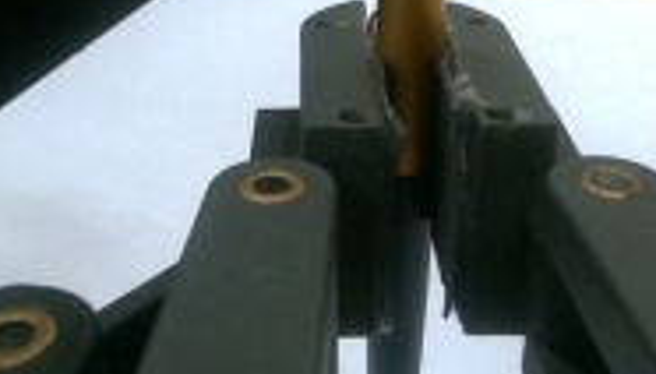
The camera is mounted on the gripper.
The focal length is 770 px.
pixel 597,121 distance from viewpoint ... 32.8cm
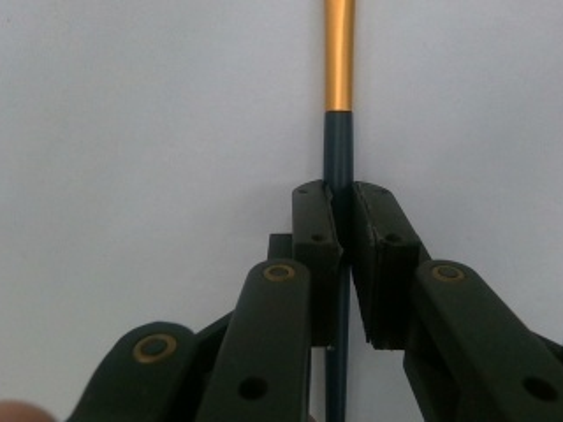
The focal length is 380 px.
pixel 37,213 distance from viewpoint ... 11.9cm
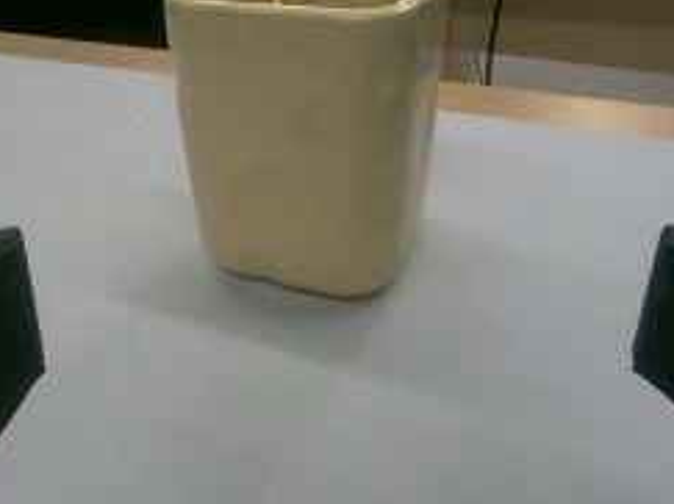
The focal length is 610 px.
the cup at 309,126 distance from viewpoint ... 19.3cm
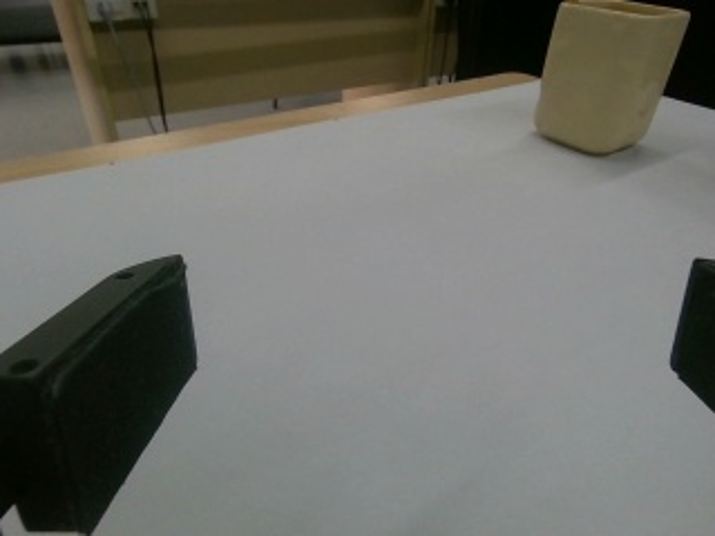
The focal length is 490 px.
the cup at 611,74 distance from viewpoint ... 36.9cm
